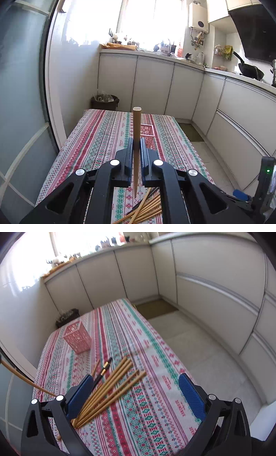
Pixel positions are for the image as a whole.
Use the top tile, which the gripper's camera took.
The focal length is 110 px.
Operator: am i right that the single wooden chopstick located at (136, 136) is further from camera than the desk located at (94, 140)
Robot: No
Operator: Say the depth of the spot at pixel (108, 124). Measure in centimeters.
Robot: That's 57.9 cm.
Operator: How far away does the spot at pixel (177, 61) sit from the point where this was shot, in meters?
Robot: 1.053 m.
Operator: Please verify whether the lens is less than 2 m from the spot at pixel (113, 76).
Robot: Yes
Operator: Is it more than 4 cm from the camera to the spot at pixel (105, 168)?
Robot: Yes
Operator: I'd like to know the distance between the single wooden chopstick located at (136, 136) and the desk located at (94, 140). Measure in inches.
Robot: Looks like 16.0 in.
